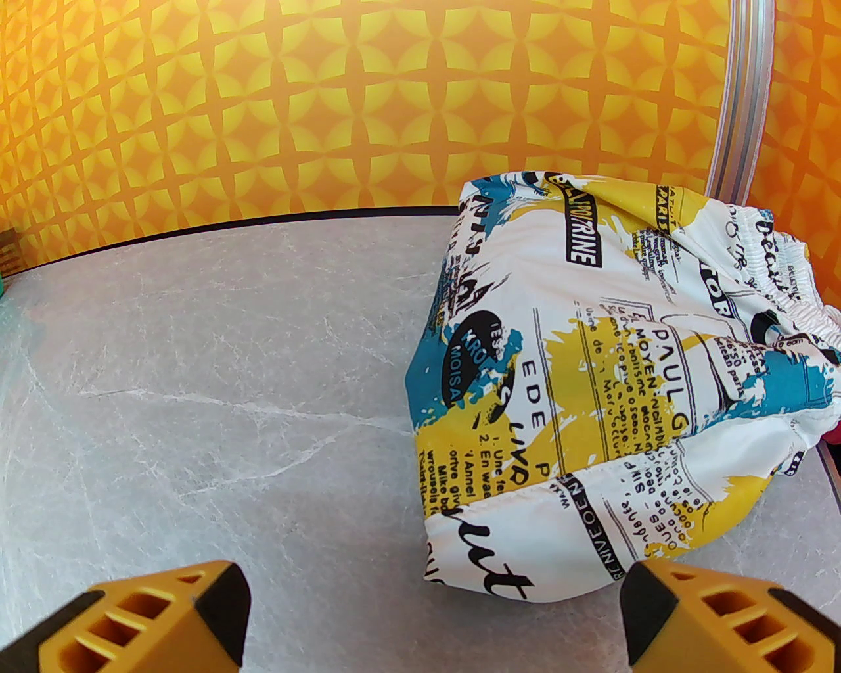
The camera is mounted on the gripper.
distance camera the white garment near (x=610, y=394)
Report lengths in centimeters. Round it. 15 centimetres.
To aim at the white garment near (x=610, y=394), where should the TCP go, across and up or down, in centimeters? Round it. Right 7 centimetres, up 0 centimetres.
